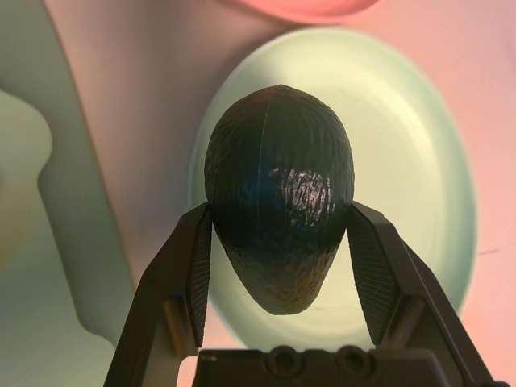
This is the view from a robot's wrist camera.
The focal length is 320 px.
**A vertical line starts at the photo's centre and slides sideways. To cross the mint green plate located at (403, 162) before reaching a side edge, which way should it slide, left or right?**
right

**Suppose the mint green plate located at (403, 162) gets flicked horizontally so it leaves the picture as soon as possible. Does it go left or right?**
right

